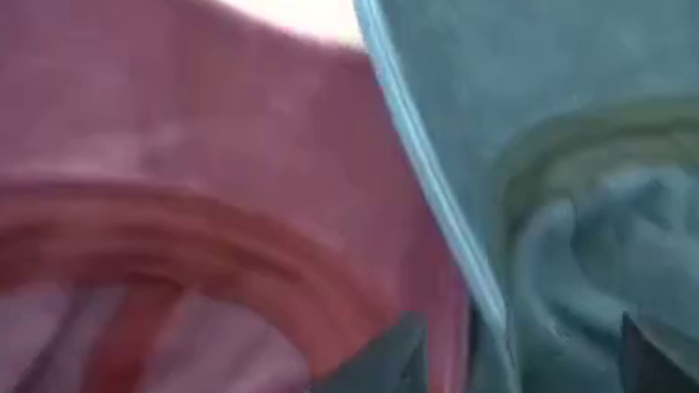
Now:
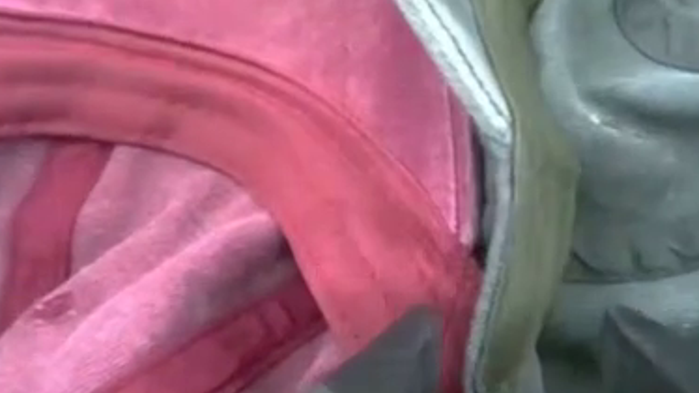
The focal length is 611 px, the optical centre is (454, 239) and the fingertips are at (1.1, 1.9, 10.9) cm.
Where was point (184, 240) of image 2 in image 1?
[238, 377]
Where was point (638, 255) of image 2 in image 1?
out of view
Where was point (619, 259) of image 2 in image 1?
out of view
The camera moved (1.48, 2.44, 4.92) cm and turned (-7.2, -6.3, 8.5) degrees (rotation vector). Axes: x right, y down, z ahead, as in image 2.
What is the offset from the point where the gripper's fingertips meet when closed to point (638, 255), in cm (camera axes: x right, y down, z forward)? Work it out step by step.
Same point in image 1: out of view, so can't triangulate
Depth ≈ 12.2 cm
Right of the camera = (x − centre x) × depth / focal length = (638 − 454) × 12.2 / 611 = 3.7 cm
Down from the camera = (y − centre y) × depth / focal length = (255 − 239) × 12.2 / 611 = 0.3 cm
From the fingertips = (right, down, depth) − fingertips = (3.7, 0.3, 12.2) − (1.1, 1.9, 10.9) = (2.6, -1.6, 1.3) cm
Between the fingers? no
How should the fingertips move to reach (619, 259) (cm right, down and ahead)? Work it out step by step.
Same point in image 1: out of view, so can't triangulate
Depth ≈ 12.3 cm
Right of the camera = (x − centre x) × depth / focal length = (619 − 454) × 12.3 / 611 = 3.3 cm
Down from the camera = (y − centre y) × depth / focal length = (259 − 239) × 12.3 / 611 = 0.4 cm
From the fingertips = (right, down, depth) − fingertips = (3.3, 0.4, 12.3) − (1.1, 1.9, 10.9) = (2.2, -1.5, 1.4) cm
Between the fingers? no
